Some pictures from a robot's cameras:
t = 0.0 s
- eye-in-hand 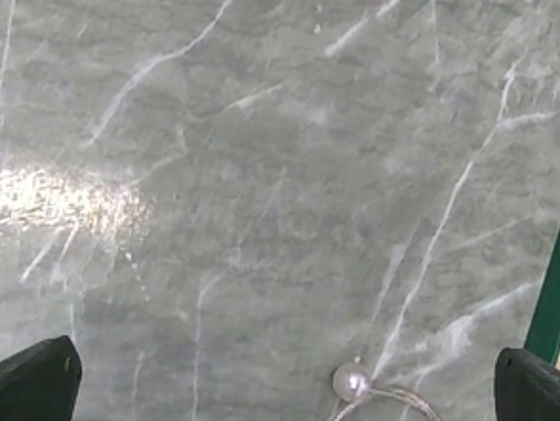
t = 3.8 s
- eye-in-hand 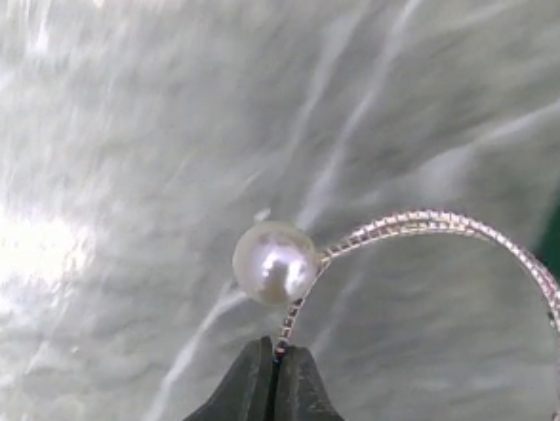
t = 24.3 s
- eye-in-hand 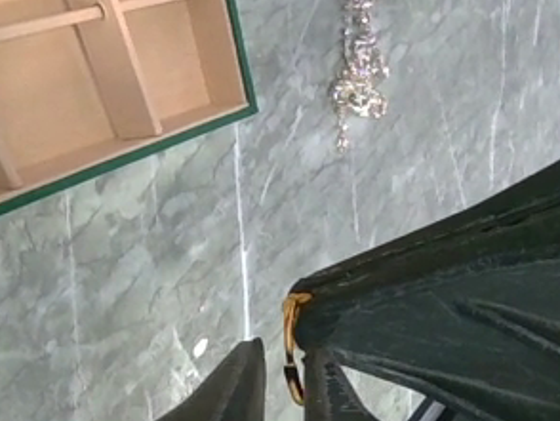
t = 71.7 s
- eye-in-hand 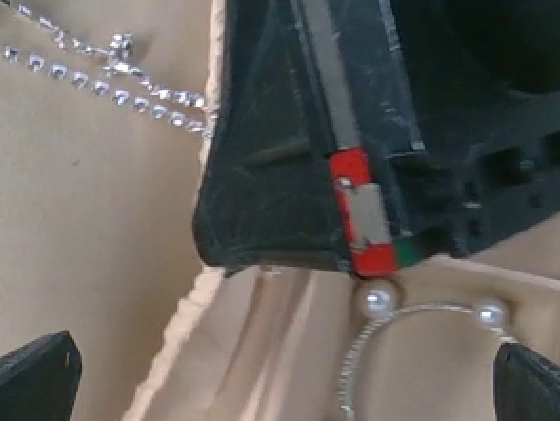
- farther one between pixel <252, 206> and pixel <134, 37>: pixel <134, 37>
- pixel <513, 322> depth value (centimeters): 26.4
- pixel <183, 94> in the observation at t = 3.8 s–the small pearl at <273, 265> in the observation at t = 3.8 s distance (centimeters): 6.7
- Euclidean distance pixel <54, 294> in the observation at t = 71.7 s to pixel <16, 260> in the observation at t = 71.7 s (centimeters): 1.4
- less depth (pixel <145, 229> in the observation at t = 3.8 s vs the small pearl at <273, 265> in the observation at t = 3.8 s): small pearl at <273, 265> in the observation at t = 3.8 s
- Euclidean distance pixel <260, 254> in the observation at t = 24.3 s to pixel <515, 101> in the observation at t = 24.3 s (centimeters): 24.5
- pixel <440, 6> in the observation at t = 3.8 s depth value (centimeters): 18.3
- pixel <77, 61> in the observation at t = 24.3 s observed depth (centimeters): 23.6
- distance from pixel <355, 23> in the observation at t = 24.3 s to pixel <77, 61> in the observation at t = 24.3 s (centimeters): 14.9
